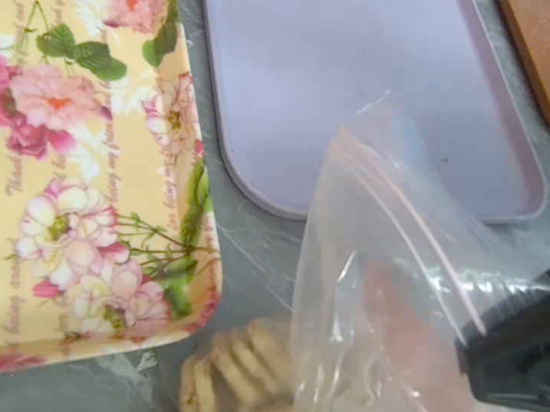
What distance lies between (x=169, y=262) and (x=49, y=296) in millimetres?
44

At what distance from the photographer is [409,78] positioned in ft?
1.071

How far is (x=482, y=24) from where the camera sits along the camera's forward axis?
1.228ft

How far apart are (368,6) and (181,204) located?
0.201 metres

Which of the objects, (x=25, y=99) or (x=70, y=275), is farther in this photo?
(x=25, y=99)

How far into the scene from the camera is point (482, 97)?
1.148ft

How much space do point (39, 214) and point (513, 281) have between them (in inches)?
6.60

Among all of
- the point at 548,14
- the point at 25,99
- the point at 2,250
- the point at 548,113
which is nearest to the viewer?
the point at 2,250

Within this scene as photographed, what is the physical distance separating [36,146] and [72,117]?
0.75 inches

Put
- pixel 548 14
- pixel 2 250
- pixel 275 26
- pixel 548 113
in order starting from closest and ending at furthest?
pixel 2 250
pixel 275 26
pixel 548 113
pixel 548 14

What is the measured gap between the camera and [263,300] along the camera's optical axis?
0.225 meters

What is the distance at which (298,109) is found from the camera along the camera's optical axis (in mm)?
276

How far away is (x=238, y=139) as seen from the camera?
251 millimetres

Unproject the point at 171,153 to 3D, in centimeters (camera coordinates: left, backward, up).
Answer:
(4.5, -23.4, 2.2)

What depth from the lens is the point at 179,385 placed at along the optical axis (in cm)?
19.7

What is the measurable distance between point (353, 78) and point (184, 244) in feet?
0.490

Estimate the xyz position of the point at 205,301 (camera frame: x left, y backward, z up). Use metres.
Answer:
(0.026, -0.201, -0.034)

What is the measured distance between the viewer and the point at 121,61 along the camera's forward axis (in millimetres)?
245

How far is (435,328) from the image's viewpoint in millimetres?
122

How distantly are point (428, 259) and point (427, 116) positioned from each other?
21.4 centimetres

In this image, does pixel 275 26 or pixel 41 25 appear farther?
pixel 275 26

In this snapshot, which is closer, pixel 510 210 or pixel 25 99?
pixel 25 99

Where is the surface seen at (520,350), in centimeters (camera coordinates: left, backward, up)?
(-5.5, -10.8, -3.0)
